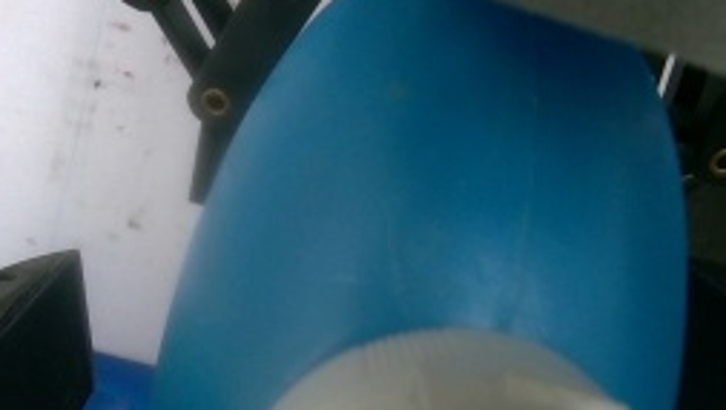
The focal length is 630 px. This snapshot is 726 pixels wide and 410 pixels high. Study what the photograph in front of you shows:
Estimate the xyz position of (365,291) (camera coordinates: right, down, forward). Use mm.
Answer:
(0, 9, 63)

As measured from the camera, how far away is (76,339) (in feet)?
0.293

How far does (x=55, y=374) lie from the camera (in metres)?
0.083

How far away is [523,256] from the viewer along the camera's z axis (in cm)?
6.5

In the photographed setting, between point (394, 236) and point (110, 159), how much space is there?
11.62 inches

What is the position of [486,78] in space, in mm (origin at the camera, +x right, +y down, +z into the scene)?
(13, -14, 69)

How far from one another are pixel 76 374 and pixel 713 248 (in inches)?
19.96

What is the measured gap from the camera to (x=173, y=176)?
1.079 ft

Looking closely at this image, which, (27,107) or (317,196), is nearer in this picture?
(317,196)

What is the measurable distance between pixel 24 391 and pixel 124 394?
25.7 centimetres

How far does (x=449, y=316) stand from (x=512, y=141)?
0.020 m

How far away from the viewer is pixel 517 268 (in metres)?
0.064

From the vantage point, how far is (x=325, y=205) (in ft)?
0.219

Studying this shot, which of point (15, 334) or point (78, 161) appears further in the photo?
point (78, 161)

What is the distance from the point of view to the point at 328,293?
0.063 metres

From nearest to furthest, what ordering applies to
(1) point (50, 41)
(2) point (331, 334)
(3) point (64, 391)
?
1. (2) point (331, 334)
2. (3) point (64, 391)
3. (1) point (50, 41)

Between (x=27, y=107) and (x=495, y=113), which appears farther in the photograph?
(x=27, y=107)

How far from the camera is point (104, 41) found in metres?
0.313

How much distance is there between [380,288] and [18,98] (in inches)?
12.45

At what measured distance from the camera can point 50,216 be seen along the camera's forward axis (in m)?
0.326

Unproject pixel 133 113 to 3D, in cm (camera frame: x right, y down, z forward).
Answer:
(-12.1, -4.8, 32.1)

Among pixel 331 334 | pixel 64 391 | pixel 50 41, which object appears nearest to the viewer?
pixel 331 334
